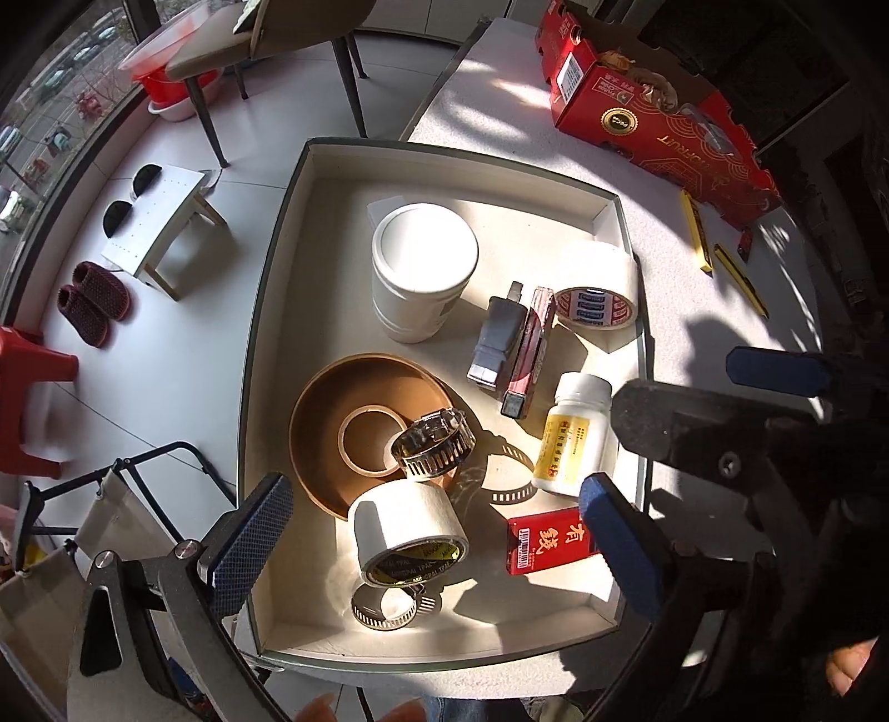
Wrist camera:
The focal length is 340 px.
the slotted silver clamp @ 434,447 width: 3 cm
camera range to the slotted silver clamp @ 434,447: 13 cm
